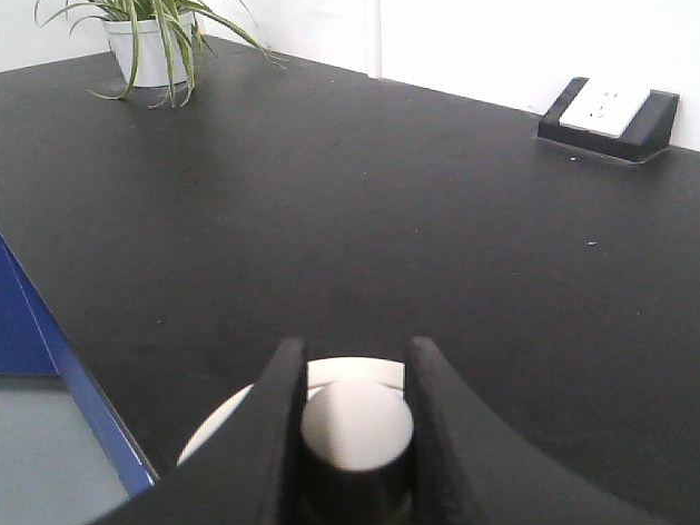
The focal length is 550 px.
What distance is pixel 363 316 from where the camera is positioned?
47.2cm

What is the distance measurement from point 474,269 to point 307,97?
0.626m

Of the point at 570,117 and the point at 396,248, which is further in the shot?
the point at 570,117

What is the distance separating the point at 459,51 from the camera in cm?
95.2

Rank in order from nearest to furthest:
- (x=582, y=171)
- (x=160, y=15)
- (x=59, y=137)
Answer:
(x=582, y=171), (x=59, y=137), (x=160, y=15)

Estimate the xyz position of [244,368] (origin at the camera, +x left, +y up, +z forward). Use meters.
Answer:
(0.081, -0.081, 0.426)

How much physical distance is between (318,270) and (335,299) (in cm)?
5.1

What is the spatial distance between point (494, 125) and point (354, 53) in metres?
0.449

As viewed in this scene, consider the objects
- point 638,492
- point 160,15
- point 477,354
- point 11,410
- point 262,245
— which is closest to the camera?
point 638,492

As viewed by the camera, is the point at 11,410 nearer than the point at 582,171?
No

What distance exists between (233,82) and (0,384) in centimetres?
105.4

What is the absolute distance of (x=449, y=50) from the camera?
968 millimetres

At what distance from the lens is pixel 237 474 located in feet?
0.234

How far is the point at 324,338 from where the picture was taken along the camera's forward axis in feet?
1.477

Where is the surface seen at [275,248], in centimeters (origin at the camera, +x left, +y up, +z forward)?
(7.8, 1.5, 57.3)

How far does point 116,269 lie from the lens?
1.824 feet

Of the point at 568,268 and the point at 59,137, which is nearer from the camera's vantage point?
the point at 568,268

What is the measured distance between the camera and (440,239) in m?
0.570

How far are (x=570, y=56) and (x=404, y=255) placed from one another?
47.1cm

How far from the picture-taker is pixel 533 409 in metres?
0.377

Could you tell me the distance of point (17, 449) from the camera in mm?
1323

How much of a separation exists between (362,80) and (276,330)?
77.4 cm

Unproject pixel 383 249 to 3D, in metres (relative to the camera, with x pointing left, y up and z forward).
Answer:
(-0.034, 0.013, 0.560)
